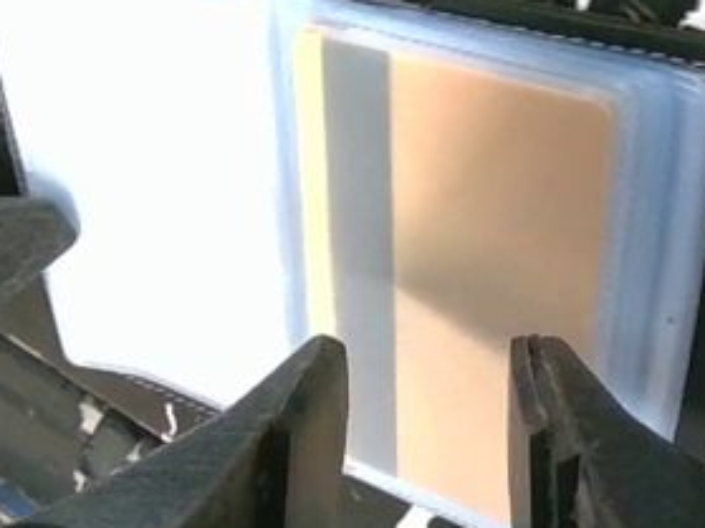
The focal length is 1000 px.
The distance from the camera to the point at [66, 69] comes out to 18.8 cm.
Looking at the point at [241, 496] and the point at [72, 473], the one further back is the point at [72, 473].
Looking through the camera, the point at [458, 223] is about 15.4 cm away.
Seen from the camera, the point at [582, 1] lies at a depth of 13.6 cm.
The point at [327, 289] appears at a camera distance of 18.0 cm.
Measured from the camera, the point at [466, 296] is 15.9 cm away.
